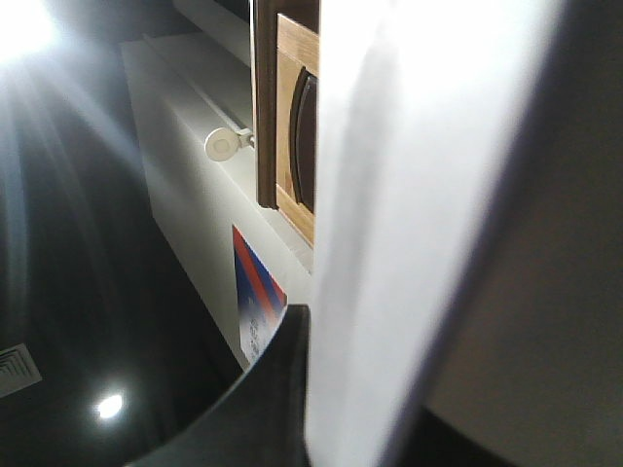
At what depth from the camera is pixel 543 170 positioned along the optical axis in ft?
0.18

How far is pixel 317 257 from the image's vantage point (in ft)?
0.26

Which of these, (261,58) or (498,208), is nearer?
(498,208)

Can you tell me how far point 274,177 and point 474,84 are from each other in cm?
96.8

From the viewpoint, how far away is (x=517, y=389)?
0.320ft

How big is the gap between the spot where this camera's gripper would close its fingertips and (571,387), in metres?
0.07

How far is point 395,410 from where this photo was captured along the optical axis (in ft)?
0.24

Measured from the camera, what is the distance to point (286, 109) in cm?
87.2

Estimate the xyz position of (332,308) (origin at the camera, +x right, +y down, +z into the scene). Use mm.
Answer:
(4, 17, 91)

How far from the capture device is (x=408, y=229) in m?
0.05

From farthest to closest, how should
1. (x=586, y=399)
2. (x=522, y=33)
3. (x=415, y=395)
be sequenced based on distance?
(x=586, y=399), (x=415, y=395), (x=522, y=33)

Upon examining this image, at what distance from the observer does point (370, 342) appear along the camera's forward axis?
0.09 metres

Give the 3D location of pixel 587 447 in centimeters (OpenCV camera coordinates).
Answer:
(7.6, 6.3, 13.5)

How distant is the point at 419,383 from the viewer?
6.4cm

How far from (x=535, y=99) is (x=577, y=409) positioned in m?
0.11

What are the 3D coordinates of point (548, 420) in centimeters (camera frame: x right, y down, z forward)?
(5.6, 4.8, 11.5)

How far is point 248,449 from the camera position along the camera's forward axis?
0.06 m

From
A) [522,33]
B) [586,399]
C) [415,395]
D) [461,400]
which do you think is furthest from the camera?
[586,399]

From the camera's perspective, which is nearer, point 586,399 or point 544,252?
point 544,252

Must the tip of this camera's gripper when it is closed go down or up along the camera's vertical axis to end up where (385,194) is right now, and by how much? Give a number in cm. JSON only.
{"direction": "up", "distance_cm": 3.3}

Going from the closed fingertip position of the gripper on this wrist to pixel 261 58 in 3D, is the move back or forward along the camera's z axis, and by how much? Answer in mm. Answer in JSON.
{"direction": "forward", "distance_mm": 696}

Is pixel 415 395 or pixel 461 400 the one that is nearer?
pixel 415 395

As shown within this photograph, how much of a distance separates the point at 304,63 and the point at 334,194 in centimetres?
73.9

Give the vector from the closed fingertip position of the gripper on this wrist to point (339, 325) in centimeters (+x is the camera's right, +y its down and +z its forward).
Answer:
(0.5, -1.0, -3.1)

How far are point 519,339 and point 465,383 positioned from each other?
1.7cm

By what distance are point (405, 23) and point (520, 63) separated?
0.01 meters

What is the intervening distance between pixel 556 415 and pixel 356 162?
0.316 feet
